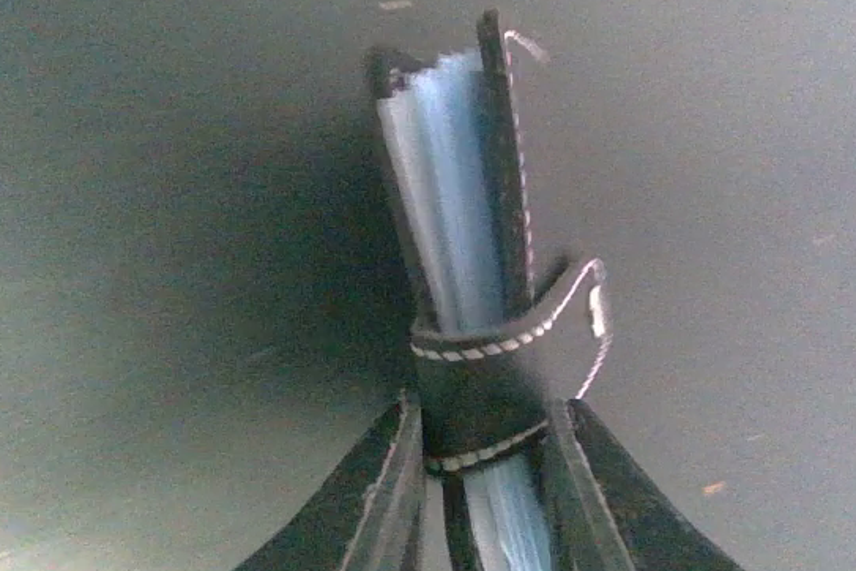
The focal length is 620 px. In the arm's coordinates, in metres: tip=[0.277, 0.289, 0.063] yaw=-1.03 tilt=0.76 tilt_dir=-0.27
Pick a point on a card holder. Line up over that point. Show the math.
Card holder: at (461, 201)
Where the gripper would land: (486, 432)
Offset right in the image: about -0.009 m
Offset up in the image: about 0.036 m
Image right, in the arm's axes = (cos(yaw), sin(yaw)) = (cos(-1.03), sin(-1.03)) = (0.515, -0.857)
Image up, in the arm's axes = (-sin(yaw), cos(yaw)) = (0.857, 0.515)
Move = offset right * image right + offset up * image up = -0.009 * (0.515, -0.857) + 0.036 * (0.857, 0.515) = (0.026, 0.026) m
Goal = tip + move = (0.277, 0.289) + (0.026, 0.026) = (0.303, 0.315) m
Length of the move = sqrt(0.026^2 + 0.026^2) = 0.037 m
Lined up before the move (within 0.02 m)? 0.037 >= 0.02, so no
